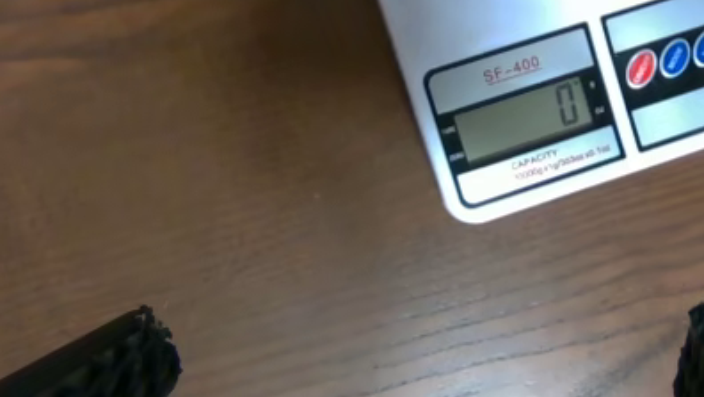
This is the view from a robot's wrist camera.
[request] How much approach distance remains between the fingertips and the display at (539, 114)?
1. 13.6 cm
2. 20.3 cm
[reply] 1
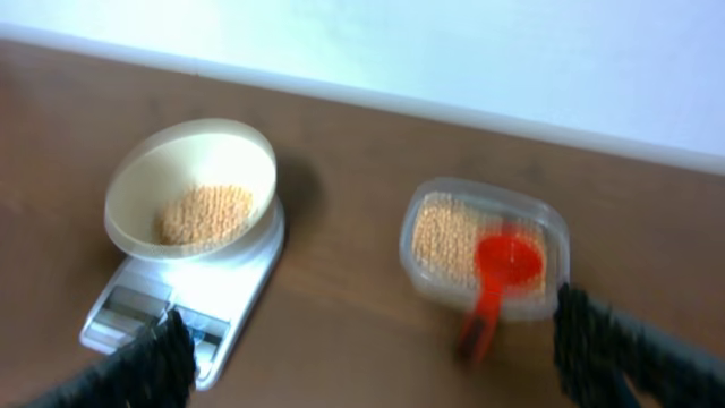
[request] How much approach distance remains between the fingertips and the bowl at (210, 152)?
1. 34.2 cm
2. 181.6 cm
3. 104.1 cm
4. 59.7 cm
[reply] 1
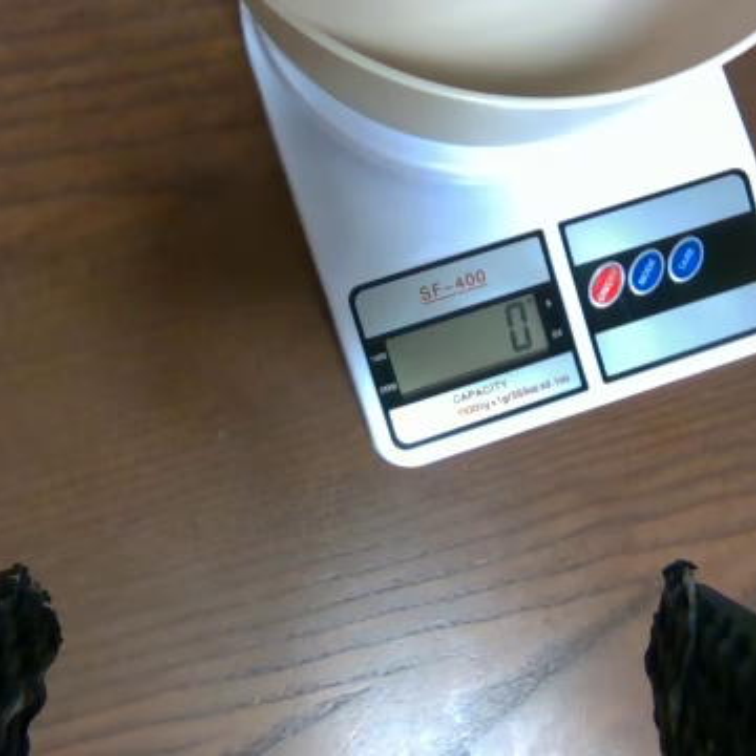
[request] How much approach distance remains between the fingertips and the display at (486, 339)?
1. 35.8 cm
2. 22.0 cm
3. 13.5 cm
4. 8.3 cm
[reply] 3
